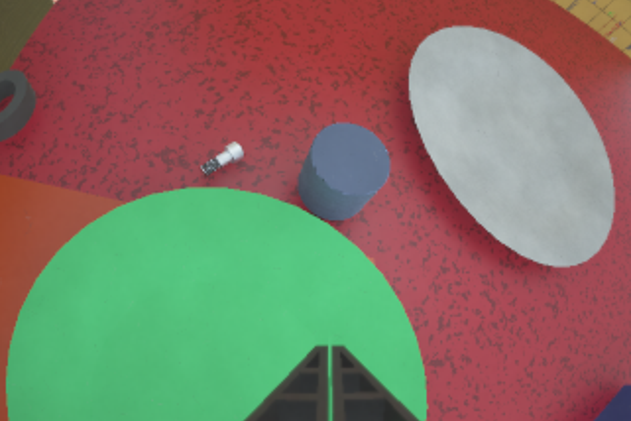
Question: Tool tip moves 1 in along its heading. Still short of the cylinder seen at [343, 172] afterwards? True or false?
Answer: True.

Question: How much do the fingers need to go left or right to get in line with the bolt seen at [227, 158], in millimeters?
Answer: 62 mm to the left.

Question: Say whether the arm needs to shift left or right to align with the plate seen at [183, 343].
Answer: Left.

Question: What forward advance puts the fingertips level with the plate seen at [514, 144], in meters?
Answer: 0.198 m.

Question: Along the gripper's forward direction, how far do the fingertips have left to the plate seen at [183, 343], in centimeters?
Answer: 6.1 cm.

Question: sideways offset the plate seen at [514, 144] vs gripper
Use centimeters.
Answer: 16.1 cm to the right.

